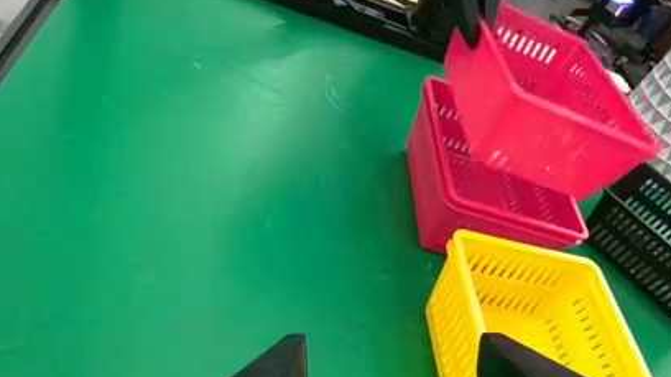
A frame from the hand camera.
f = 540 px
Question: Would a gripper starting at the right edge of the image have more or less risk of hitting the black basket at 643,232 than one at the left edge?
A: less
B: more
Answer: B: more

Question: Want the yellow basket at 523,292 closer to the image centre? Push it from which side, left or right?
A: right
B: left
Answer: A: right

